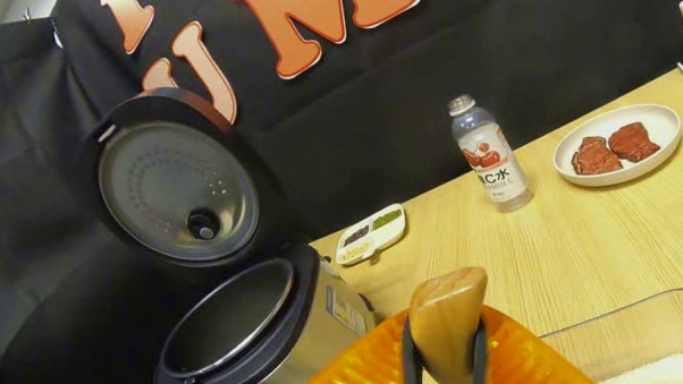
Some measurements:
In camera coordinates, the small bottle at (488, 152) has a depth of 18 in.
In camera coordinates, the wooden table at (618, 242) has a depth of 11 in.
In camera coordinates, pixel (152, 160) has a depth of 14 in.
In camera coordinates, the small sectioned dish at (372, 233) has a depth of 28 in.
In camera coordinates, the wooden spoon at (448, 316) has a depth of 4 in.
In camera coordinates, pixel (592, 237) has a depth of 13 in.
